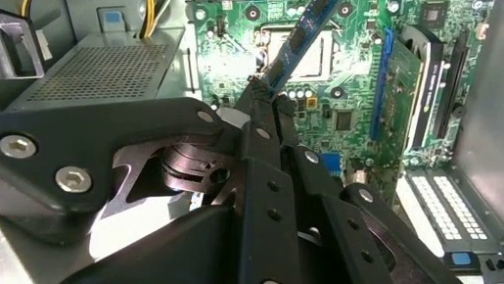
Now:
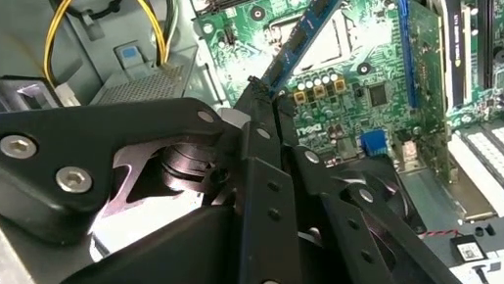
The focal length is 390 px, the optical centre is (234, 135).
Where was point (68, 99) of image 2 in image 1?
[40, 48]
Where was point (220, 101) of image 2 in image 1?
[193, 89]
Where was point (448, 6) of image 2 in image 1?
[431, 55]
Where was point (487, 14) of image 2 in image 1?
[457, 71]
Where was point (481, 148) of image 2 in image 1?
[422, 191]
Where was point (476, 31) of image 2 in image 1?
[443, 84]
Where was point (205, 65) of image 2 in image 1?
[187, 49]
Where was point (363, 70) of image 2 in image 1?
[336, 93]
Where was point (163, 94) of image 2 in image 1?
[143, 70]
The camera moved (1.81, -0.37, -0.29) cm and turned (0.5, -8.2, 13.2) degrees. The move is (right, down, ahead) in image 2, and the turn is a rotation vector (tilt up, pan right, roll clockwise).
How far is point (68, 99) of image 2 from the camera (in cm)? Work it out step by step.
In image 1: (40, 48)
Lens distortion: small
With the camera's turn undone = (40, 48) rotated by (-0.5, 8.2, -13.2) degrees = (92, 94)
Shift in x = 92 - 68 = 24 px
Pixels from centre = 92 - 234 = -142 px
Depth = (focal length · move right - pixels from centre · move ahead) / shift = (390 · 1.81 - (-142) · (-0.29)) / 24 = (705.9 - 41.18) / 24 = 664.72 / 24 = 27.7 cm
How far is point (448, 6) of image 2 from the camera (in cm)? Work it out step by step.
In image 1: (431, 55)
Lens distortion: small
With the camera's turn undone = (431, 55) rotated by (-0.5, 8.2, -13.2) degrees = (480, -1)
Shift in x = 480 - 448 = 32 px
Pixels from centre = 480 - 234 = 246 px
Depth = (focal length · move right - pixels from centre · move ahead) / shift = (390 · 1.81 - 246 · (-0.29)) / 32 = (705.9 - (-71.34)) / 32 = 777.24 / 32 = 24.3 cm
